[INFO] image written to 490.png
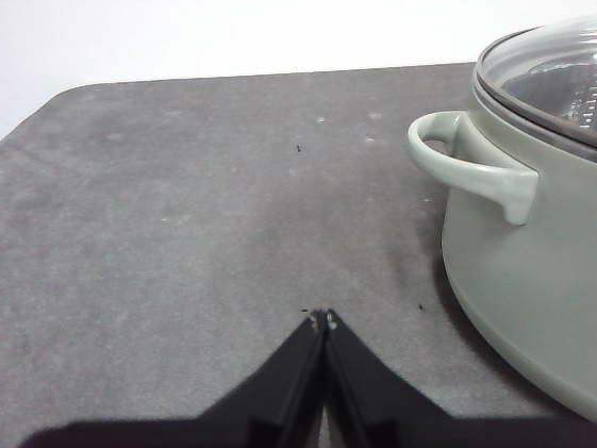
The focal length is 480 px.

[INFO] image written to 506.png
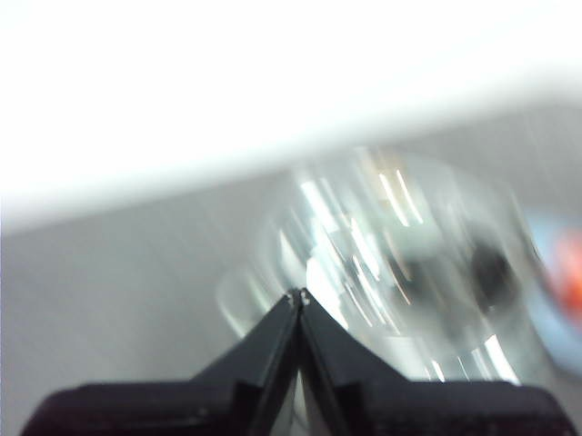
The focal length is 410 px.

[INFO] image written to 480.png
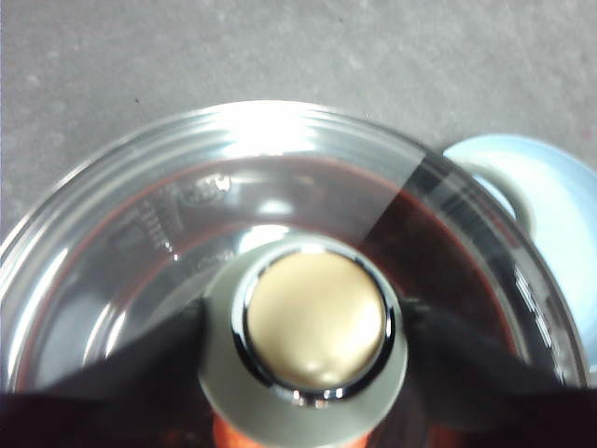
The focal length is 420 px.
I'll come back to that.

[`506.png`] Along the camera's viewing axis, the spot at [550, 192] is 27 inches out.
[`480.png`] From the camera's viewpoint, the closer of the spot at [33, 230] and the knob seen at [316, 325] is the knob seen at [316, 325].
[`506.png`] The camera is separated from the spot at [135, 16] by 27 inches.
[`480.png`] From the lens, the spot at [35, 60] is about 15 inches away.
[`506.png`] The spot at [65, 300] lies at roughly 24 inches from the camera.
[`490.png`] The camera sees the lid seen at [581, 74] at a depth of 12 inches.
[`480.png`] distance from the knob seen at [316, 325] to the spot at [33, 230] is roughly 5 inches
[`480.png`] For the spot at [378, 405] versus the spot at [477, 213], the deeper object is the spot at [477, 213].
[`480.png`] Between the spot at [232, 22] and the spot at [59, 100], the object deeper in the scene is the spot at [232, 22].
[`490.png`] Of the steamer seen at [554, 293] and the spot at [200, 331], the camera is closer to the steamer seen at [554, 293].
